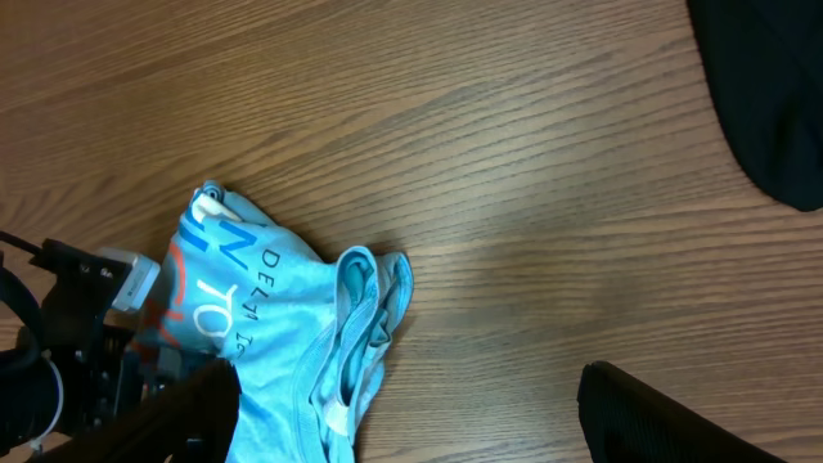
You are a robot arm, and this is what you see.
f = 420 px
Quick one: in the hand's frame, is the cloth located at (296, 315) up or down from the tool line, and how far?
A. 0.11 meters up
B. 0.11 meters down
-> B
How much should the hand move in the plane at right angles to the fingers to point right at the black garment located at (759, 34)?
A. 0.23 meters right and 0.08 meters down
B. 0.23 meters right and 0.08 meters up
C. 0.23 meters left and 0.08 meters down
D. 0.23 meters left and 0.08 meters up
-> B
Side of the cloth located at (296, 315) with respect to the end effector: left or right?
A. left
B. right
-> A
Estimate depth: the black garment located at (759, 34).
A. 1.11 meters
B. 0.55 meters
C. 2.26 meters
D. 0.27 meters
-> D
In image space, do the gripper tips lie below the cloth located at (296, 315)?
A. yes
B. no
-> A
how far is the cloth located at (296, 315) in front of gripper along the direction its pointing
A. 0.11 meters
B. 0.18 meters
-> B
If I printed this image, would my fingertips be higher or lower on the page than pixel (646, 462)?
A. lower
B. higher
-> B
